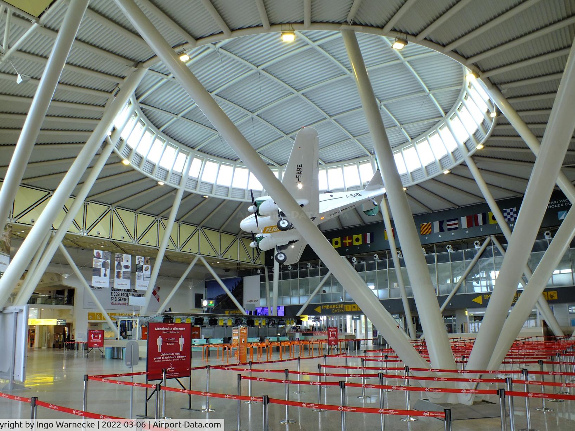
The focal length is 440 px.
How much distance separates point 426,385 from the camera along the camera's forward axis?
10.2 m

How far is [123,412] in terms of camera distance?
31.6 ft

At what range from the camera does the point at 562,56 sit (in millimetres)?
17087

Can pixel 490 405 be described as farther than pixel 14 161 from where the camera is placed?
No

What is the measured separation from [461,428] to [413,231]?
5031 mm

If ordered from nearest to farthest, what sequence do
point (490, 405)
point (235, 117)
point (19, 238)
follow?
point (490, 405), point (235, 117), point (19, 238)

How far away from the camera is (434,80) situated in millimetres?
26343

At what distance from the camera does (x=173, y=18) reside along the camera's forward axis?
14001mm

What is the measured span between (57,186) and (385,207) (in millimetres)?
25241

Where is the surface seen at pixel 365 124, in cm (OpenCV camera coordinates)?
(567, -658, 3197)

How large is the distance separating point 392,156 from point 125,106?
20138 mm

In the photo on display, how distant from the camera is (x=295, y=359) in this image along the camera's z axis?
79.2 feet

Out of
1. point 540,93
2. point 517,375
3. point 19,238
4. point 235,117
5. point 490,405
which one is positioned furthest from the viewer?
point 19,238

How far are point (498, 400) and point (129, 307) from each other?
43.4m

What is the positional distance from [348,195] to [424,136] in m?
11.7

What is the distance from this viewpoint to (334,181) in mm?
38769

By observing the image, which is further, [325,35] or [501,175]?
[501,175]

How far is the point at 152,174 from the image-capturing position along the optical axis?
3336 centimetres

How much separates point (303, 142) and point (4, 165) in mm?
20041

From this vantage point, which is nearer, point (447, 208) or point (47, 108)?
point (47, 108)

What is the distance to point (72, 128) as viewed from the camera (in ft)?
78.4

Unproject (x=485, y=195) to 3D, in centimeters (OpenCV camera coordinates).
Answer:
(1308, -135, 2911)

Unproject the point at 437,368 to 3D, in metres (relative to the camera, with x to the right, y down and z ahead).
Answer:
(3.57, 3.64, 10.47)
